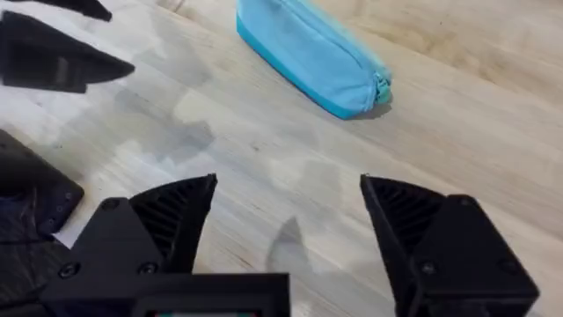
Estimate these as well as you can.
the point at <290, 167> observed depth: 15.9 inches
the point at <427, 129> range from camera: 15.3 inches
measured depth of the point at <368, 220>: 14.7 inches
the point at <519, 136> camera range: 14.5 inches
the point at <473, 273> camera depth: 4.1 inches
